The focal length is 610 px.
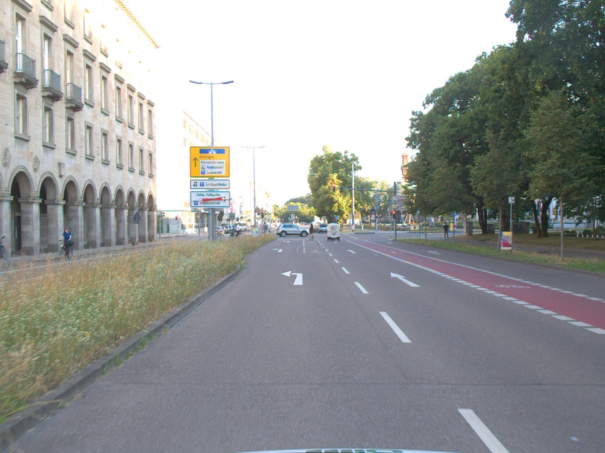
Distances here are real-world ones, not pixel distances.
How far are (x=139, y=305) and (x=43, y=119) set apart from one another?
33.1 meters

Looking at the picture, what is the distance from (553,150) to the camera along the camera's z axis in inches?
1007

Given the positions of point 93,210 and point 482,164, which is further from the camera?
point 93,210

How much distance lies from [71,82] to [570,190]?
33.2 meters

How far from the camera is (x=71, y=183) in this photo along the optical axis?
4298 cm

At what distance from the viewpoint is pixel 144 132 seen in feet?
201

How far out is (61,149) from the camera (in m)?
40.5

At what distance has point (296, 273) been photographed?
61.6 feet

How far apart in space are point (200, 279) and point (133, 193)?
47.0 m

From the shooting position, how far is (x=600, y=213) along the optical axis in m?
33.4

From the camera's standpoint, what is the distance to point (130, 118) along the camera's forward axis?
57.3 meters

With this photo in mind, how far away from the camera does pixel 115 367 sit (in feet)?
21.0

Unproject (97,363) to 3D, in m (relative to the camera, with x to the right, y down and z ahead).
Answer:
(-2.04, 1.30, 6.15)

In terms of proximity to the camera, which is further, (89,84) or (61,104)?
(89,84)

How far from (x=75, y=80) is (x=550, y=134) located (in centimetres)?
3217

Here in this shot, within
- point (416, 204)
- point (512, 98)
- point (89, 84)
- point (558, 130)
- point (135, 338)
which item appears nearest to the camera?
point (135, 338)

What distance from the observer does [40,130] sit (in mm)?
37310

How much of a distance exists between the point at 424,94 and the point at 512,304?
46918 millimetres

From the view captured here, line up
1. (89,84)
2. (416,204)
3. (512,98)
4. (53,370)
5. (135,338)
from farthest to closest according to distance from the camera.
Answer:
1. (416,204)
2. (89,84)
3. (512,98)
4. (135,338)
5. (53,370)

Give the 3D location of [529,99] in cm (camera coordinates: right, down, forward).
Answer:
(1211, -645, 3216)

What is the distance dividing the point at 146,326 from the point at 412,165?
49868mm

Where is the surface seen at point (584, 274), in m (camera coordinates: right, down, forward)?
(9.18, 1.49, 19.60)

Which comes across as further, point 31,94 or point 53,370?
point 31,94
